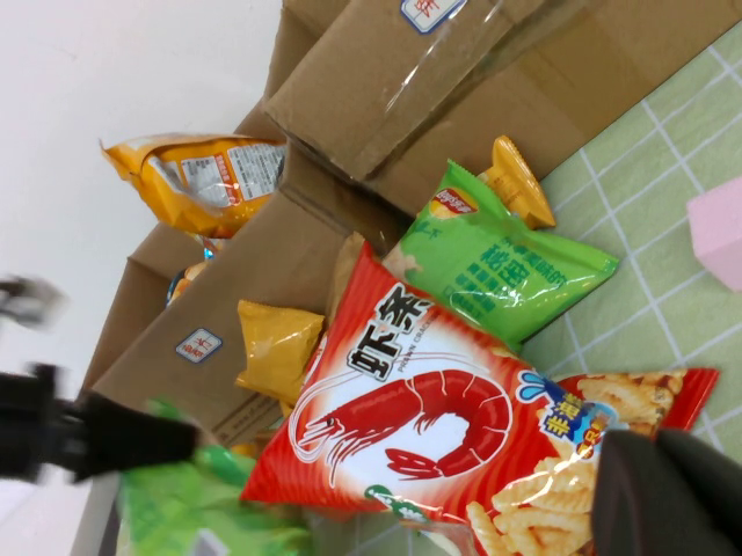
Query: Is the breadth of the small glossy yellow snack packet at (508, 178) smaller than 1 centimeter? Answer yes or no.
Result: no
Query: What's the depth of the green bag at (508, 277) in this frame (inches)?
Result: 16.3 inches
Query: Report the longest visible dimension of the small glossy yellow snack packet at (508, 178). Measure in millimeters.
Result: 63 millimeters
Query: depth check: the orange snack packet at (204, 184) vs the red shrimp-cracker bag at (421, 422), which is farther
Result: the orange snack packet
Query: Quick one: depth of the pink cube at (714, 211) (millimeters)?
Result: 338 millimeters
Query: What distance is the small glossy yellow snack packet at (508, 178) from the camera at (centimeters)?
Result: 47.6 centimeters
